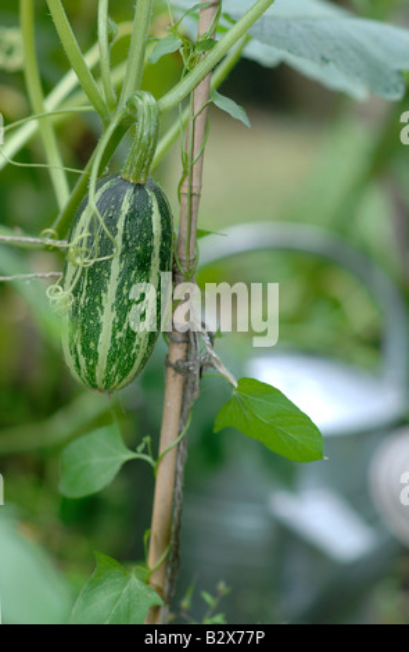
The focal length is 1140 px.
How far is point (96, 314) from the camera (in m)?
0.696
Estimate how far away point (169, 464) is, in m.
0.753
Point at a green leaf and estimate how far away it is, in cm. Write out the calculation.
Pixel: (271, 421)
Edges: (230, 398), (322, 451)
Size in the image = sqrt((322 - 230)**2 + (451 - 398)**2) = 106 px
Real size ~ 6.6 cm
Depth = focal length * real size / size in the image = 1140 * 6.6 / 106 = 71.0 cm
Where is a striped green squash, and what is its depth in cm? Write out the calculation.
Pixel: (115, 285)
Edges: (99, 390), (135, 185)
Size in the image = sqrt((135 - 99)**2 + (390 - 185)**2) = 208 px
Real size ~ 12.8 cm
Depth = focal length * real size / size in the image = 1140 * 12.8 / 208 = 70.2 cm
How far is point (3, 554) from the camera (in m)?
0.546
